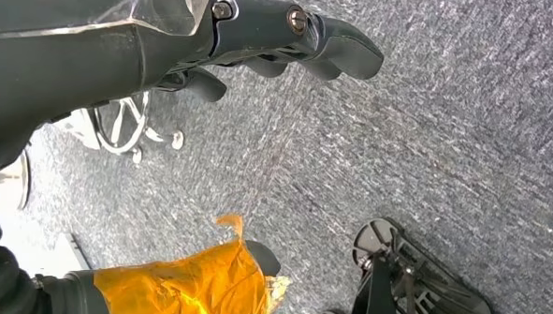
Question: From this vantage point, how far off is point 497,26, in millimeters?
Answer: Around 466 mm

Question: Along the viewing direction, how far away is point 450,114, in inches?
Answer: Around 19.6 in

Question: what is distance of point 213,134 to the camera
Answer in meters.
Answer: Around 0.800 m

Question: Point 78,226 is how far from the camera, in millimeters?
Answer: Around 1243 mm

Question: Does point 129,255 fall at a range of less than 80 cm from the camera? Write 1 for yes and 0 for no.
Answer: 0

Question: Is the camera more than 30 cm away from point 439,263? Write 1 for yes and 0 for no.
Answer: 1

